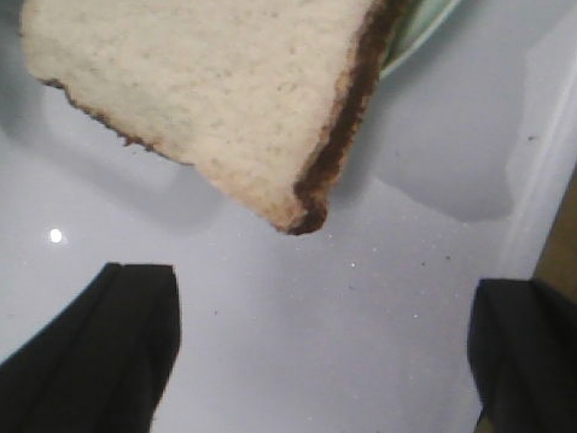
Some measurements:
Operator: Is point (485,352) at a shallower depth than point (461,110)?
Robot: Yes
Operator: Is point (459,366) at a shallower depth than point (281,241)?
Robot: Yes
Operator: Is point (71,208) at a shallower depth than point (379,121)?
Robot: No
